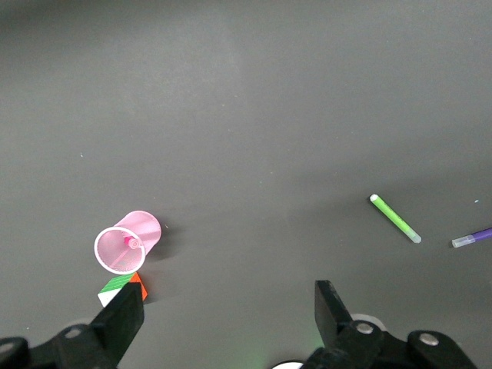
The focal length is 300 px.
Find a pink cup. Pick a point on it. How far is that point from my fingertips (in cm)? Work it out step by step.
Where the fingertips would meet: at (229, 300), depth ≈ 16.4 cm
Pink cup: at (121, 246), depth ≈ 56.4 cm
Forward = object depth − fingertip depth = 56.4 − 16.4 = 40.0 cm
Right of the fingertips ≈ -23.0 cm
Down from the fingertips ≈ 4.9 cm
Distance = √(forward² + right² + down²) = √(40.0² + (-23.0)² + 4.9²) = 46.4 cm
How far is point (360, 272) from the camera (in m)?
0.599
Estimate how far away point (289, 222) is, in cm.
58.1
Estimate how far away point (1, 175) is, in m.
0.591
